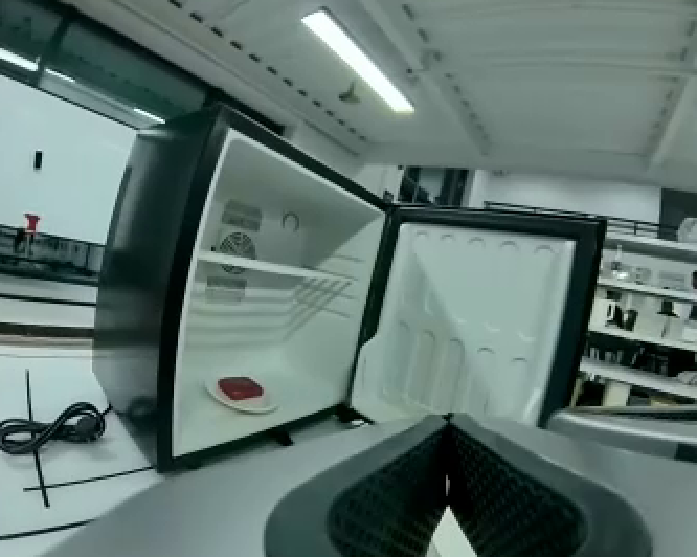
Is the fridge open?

Yes, the fridge is open.

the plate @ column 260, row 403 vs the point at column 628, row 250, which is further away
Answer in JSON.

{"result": "point at column 628, row 250"}

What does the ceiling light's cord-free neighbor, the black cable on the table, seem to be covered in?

Black plastic or rubber

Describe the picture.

A small black fridge with a white interior stands open on a white surface, holding a red item on a plate, with a gripper in the foreground and shelves in the background.

